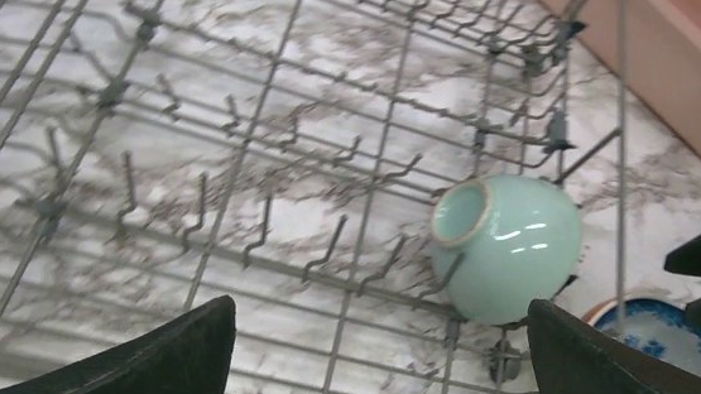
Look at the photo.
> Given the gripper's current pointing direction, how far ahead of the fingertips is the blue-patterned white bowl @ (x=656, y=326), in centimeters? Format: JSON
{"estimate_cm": 12.4}
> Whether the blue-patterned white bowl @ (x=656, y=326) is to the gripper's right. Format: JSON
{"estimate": true}
